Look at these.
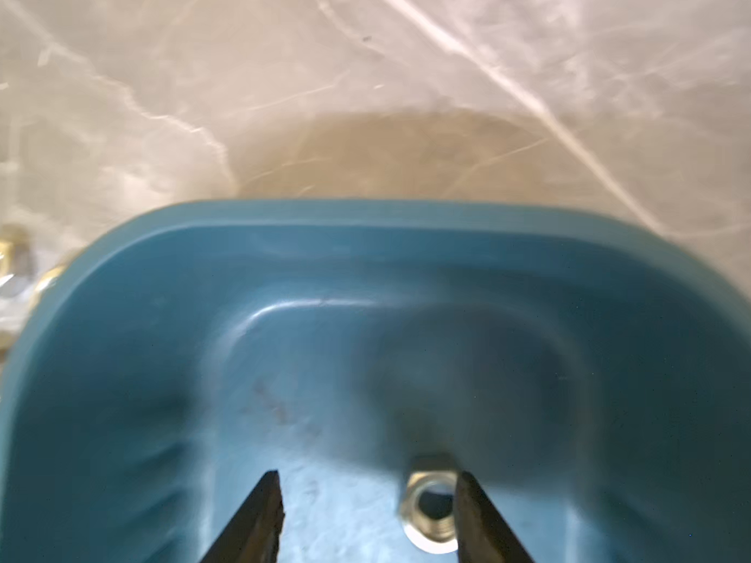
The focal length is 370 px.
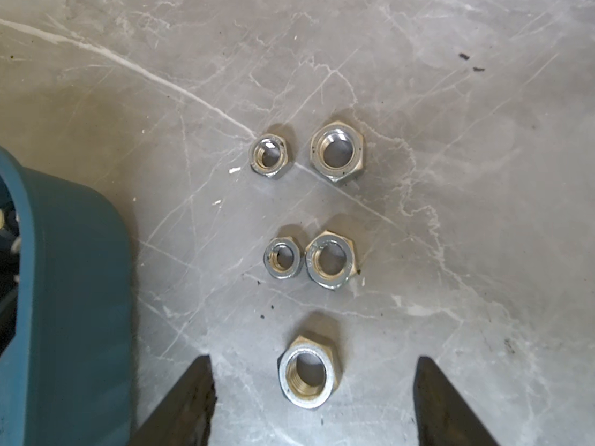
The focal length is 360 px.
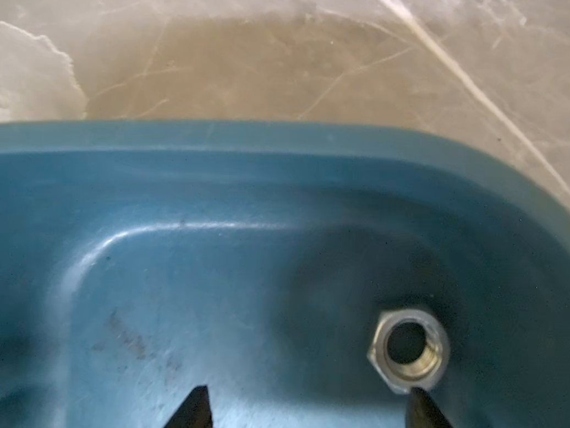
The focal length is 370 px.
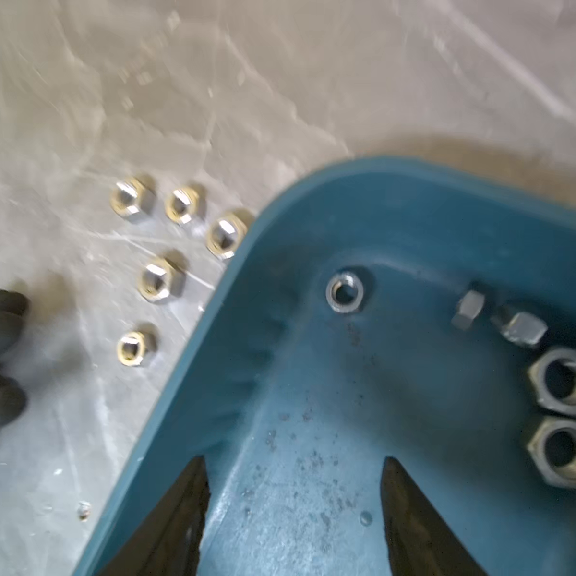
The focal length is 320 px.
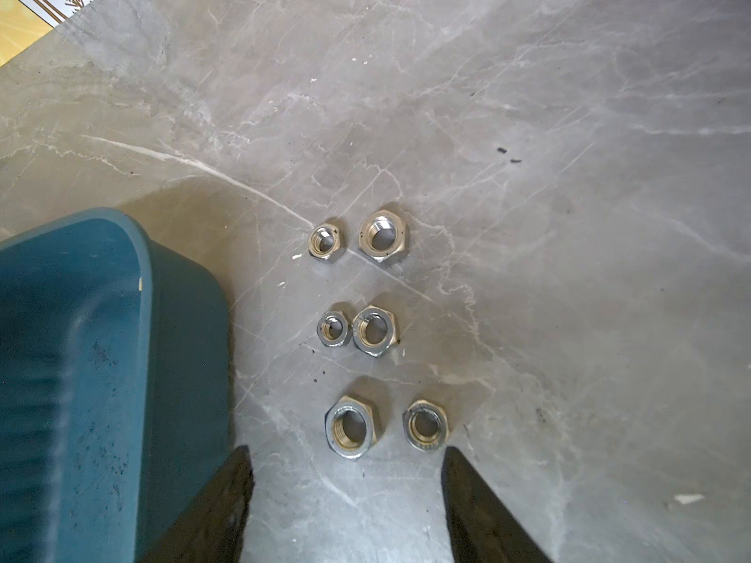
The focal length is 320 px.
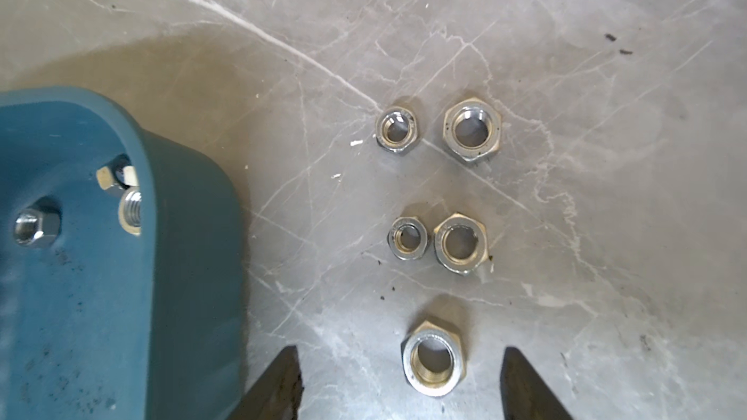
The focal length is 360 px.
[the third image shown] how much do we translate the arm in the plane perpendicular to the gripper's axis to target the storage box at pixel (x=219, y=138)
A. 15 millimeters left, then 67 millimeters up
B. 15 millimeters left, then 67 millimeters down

A.

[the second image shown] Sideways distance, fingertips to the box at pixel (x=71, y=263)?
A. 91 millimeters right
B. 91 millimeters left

B.

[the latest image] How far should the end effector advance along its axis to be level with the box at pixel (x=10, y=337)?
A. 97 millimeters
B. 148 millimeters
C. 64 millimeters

C.

